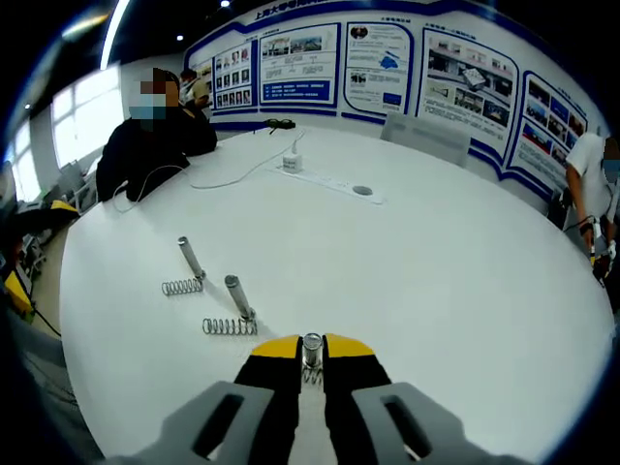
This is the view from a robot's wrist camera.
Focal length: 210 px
Is it more than 9 inches from the camera to the table at (223, 208)?
A. Yes B. No
Answer:
A
Is it more than 8 inches from the camera to pixel (298, 199)?
A. Yes B. No
Answer:
A
Is it more than 20 inches from the camera to pixel (387, 218)?
A. No B. Yes
Answer:
A
Is it more than 3 inches from the camera to pixel (314, 307)?
A. No B. Yes
Answer:
B
Is it more than 4.3 inches from the camera to pixel (260, 255)?
A. Yes B. No
Answer:
A
Is it more than 100 inches from the camera to pixel (360, 104)?
A. Yes B. No
Answer:
B
Depth reading at pixel (298, 263)?
A. 42.0 inches B. 9.5 inches C. 88.2 inches D. 20.0 inches
Answer:
B
